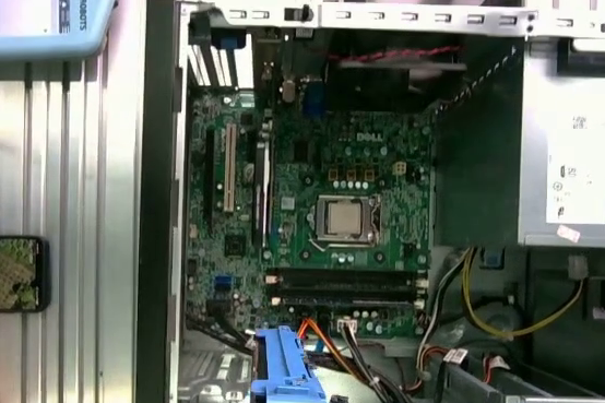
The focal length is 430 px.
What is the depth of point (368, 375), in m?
0.382
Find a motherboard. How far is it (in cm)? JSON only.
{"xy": [309, 204], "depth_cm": 43.5}
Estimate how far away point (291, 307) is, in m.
0.429
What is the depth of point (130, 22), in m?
0.452
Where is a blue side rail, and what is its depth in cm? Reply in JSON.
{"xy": [89, 8], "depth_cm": 41.1}
